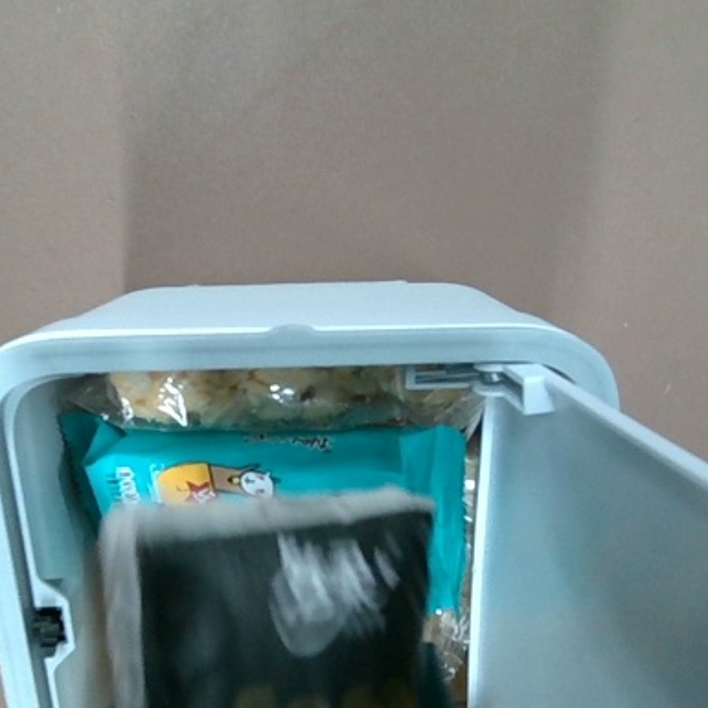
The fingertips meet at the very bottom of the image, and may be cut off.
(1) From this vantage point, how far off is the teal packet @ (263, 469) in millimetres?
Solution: 188 millimeters
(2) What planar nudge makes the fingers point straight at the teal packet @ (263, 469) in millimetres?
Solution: 9 millimeters to the left; 43 millimeters up
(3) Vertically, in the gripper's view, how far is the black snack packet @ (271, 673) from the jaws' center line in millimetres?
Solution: 29 millimeters up
